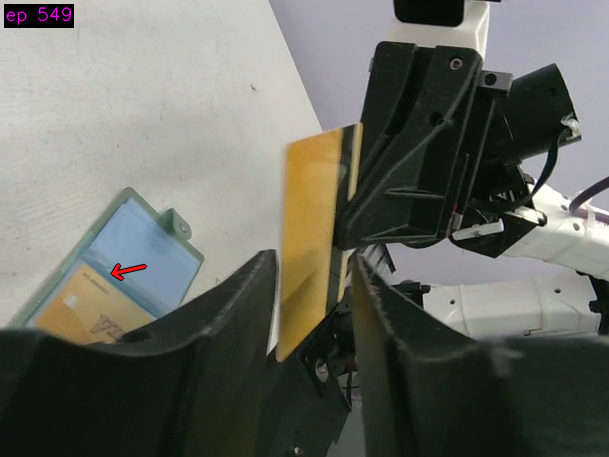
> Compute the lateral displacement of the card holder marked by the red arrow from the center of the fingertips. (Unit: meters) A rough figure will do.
0.17 m left
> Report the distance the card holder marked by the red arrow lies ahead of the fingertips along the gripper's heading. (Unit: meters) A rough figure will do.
0.08 m
